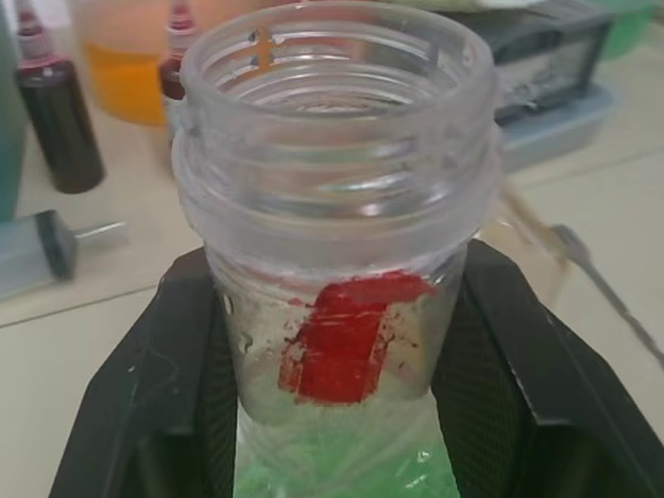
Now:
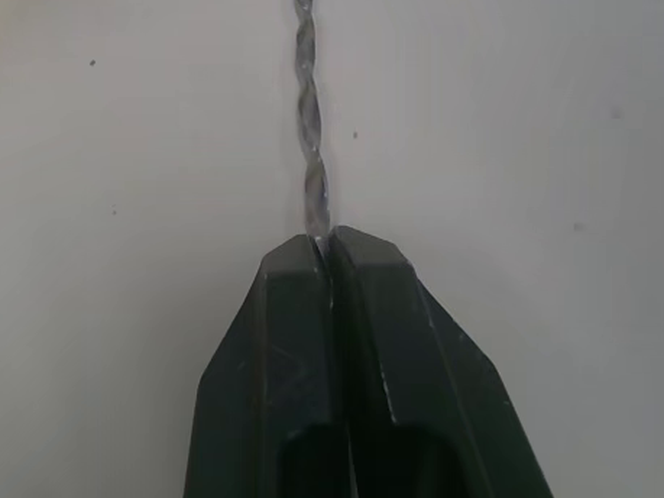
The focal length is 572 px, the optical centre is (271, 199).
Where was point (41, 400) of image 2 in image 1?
out of view
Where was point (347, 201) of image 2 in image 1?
out of view
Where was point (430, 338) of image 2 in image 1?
on the gripper
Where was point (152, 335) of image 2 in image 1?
out of view
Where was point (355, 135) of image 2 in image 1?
out of view
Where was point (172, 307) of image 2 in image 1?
out of view
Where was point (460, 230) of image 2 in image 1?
out of view
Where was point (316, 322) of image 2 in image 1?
on the gripper
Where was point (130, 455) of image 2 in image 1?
out of view
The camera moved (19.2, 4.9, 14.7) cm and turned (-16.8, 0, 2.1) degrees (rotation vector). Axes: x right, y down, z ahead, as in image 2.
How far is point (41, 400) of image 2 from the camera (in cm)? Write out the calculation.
Match in image 1: out of view, so can't triangulate
Depth ≈ 8.8 cm
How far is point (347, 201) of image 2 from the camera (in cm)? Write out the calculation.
Match in image 1: out of view, so can't triangulate
Depth ≈ 10.2 cm
